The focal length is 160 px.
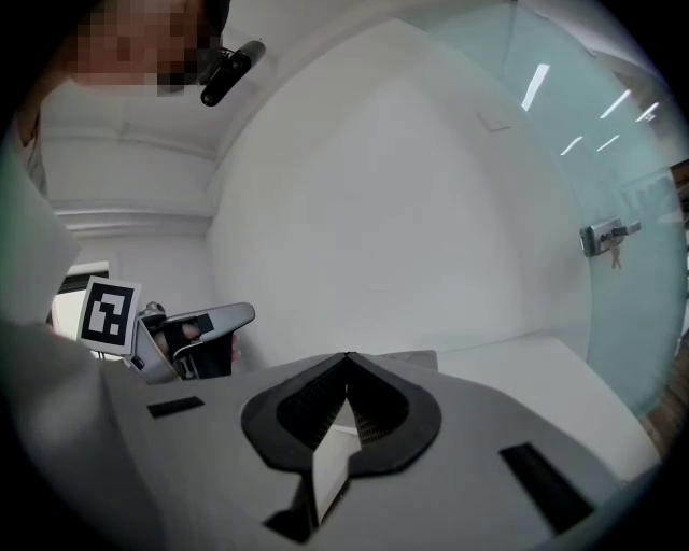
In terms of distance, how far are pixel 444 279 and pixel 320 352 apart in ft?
2.106

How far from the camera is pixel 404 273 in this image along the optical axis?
20.83 inches

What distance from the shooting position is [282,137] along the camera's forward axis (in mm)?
733

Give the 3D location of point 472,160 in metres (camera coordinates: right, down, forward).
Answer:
(0.395, -0.357, 0.371)

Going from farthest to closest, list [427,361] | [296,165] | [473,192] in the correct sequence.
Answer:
[296,165], [473,192], [427,361]

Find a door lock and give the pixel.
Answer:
[602, 238]

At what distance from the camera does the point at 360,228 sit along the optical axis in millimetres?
588

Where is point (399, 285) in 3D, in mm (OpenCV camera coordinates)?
(184, 39, 541)

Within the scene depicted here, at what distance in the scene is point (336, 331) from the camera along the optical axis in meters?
0.694

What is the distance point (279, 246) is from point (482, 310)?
90.9 cm

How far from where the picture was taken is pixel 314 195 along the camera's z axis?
0.668m

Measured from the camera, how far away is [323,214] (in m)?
0.658

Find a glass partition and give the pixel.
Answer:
[619, 130]

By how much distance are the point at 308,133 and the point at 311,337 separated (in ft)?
3.349

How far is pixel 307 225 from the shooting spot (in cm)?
70.5

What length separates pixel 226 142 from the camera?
4.471ft

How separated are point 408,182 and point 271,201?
0.707 m

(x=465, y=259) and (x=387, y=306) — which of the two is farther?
(x=387, y=306)

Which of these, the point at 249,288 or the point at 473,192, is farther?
the point at 249,288
